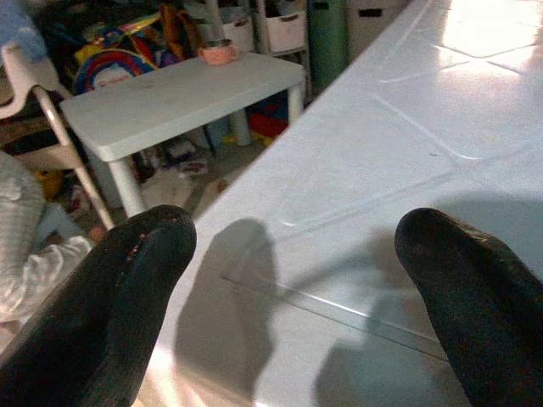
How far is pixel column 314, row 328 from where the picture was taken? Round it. 4 inches
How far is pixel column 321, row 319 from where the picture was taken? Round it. 4 inches
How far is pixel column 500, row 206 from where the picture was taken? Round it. 5 inches
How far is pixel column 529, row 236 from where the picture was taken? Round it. 5 inches
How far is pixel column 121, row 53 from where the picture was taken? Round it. 52 inches
